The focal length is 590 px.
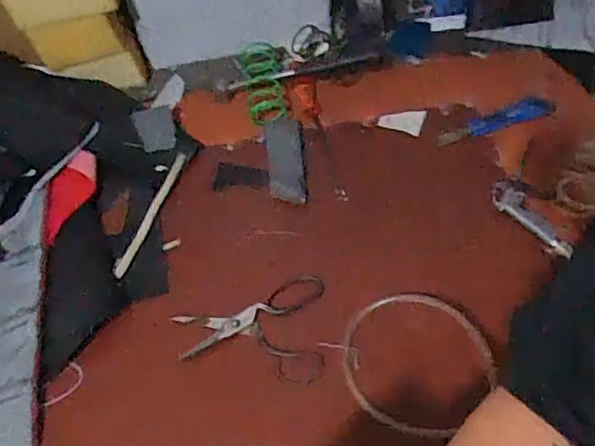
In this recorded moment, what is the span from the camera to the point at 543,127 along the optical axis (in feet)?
2.81

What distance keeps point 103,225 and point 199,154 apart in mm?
173

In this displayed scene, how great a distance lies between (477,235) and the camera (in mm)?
770

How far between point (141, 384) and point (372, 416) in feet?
0.88

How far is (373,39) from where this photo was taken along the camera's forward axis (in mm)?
941

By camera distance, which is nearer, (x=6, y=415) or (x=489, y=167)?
(x=6, y=415)

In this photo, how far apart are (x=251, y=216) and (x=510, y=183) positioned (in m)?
0.35

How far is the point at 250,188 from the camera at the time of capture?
0.83 metres

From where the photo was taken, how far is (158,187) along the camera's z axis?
83.4 centimetres

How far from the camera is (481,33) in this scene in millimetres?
969

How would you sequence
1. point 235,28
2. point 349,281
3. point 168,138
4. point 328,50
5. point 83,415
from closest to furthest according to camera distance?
point 83,415, point 349,281, point 168,138, point 328,50, point 235,28

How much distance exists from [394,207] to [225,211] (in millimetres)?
236

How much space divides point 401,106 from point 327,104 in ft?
0.43

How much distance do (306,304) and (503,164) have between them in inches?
14.56

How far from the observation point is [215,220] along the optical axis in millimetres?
802

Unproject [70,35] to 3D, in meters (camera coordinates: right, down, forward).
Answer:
(-0.327, -0.271, 0.847)

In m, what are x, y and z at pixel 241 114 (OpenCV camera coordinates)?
(-0.084, -0.164, 0.887)

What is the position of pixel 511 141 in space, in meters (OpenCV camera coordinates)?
(0.314, -0.120, 0.858)

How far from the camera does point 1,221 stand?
82.9cm

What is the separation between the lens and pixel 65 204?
0.79 metres

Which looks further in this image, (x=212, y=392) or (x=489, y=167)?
(x=489, y=167)

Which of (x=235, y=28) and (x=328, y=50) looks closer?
(x=328, y=50)

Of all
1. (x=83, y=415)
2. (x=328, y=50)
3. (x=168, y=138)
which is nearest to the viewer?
(x=83, y=415)
